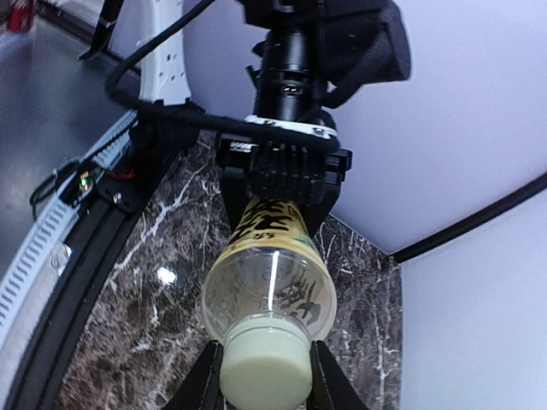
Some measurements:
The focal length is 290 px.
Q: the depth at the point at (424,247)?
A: ~79.2 centimeters
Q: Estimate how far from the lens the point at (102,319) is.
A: ~32.6 centimeters
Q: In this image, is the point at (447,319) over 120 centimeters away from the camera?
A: nope
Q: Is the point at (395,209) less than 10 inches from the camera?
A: nope
